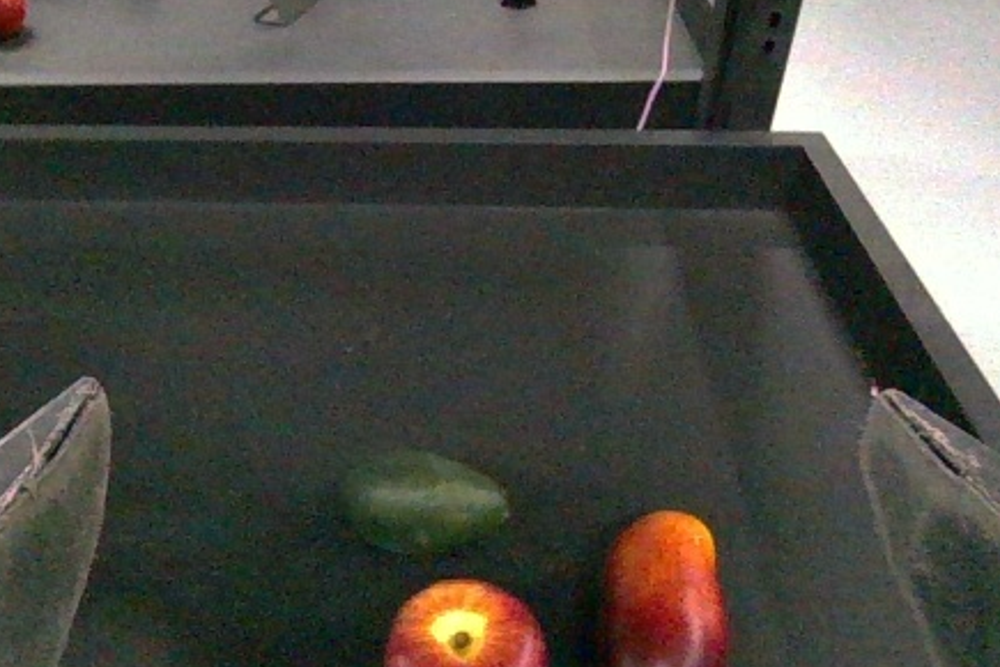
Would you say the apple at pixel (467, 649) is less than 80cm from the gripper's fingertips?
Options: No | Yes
Yes
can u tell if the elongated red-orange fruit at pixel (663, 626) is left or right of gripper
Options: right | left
right
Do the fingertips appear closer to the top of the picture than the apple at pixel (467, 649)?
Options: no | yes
yes
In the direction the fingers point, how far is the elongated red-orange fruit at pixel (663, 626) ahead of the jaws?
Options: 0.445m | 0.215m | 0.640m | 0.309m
0.215m
